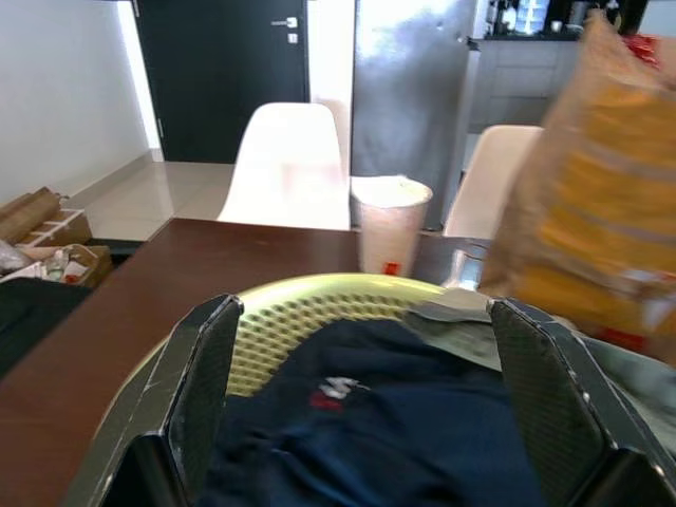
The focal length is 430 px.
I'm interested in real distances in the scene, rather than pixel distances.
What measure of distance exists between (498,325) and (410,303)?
0.259 metres

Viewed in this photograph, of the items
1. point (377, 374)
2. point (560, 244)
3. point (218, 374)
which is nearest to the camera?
point (218, 374)

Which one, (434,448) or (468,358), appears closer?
(434,448)

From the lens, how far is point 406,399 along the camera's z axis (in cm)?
24.3

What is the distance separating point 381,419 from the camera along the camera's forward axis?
0.236 meters

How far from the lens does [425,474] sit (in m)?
0.204

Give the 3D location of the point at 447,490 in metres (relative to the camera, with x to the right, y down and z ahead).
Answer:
(0.049, 0.109, 0.196)

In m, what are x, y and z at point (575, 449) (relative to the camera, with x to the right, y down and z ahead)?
(0.040, 0.034, 0.074)

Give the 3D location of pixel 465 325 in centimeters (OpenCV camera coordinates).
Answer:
(9.2, 5.4, 31.9)

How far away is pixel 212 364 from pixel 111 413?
0.072ft

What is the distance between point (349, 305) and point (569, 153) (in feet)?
0.687

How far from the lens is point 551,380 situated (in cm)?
8.2

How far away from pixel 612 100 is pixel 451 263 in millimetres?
319

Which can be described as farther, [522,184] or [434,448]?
[522,184]

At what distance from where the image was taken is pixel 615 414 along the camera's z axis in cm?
6.9

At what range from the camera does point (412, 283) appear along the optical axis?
37.4cm

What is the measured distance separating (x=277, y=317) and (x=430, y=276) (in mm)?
271

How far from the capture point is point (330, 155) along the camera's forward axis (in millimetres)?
1143

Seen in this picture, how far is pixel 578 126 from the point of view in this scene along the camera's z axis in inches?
12.44

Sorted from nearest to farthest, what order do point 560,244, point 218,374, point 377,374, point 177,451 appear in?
1. point 177,451
2. point 218,374
3. point 377,374
4. point 560,244

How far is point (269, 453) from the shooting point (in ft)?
0.724

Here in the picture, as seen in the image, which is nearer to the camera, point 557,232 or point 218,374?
point 218,374

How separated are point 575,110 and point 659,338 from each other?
7.80 inches
